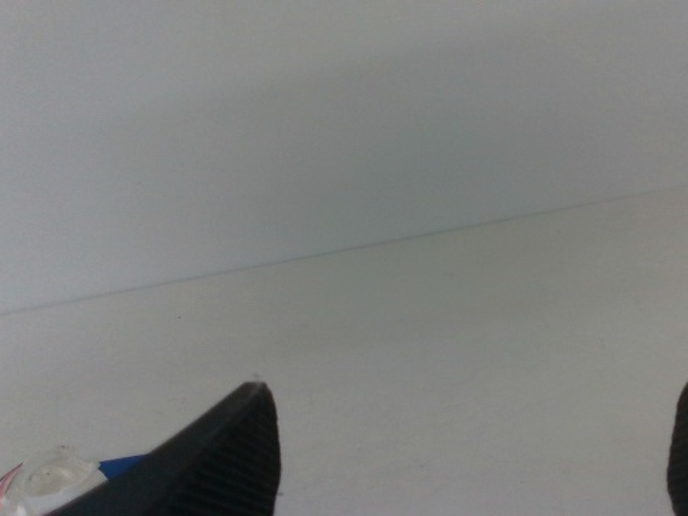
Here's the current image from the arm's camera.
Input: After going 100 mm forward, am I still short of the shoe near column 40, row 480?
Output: yes
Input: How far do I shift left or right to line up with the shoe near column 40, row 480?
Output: 244 mm to the left
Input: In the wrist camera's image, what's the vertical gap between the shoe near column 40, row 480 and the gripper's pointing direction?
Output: 187 mm down
